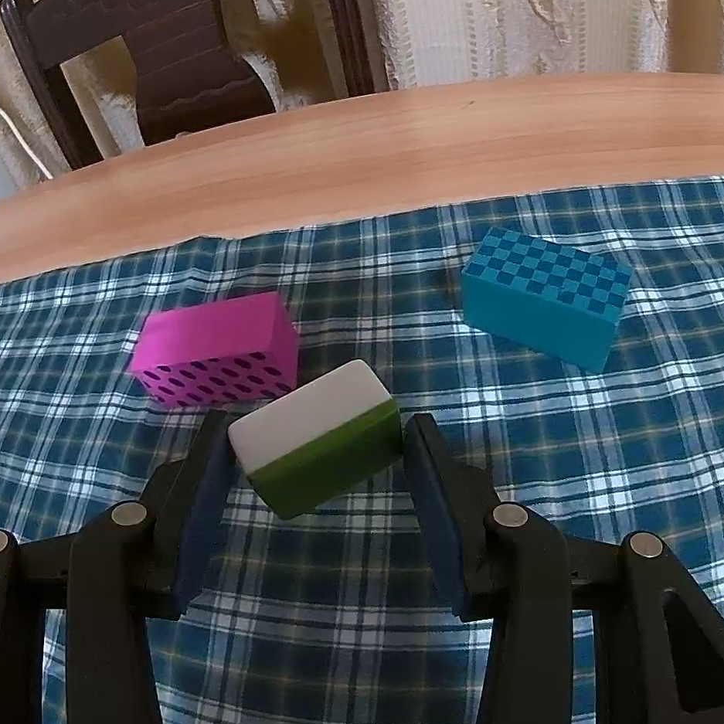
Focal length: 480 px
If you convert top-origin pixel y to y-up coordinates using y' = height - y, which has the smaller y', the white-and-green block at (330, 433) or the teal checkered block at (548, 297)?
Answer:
the white-and-green block
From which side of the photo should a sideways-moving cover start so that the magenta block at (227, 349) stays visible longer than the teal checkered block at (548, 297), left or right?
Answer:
right
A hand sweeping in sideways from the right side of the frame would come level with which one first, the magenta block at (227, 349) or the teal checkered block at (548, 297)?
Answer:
the teal checkered block
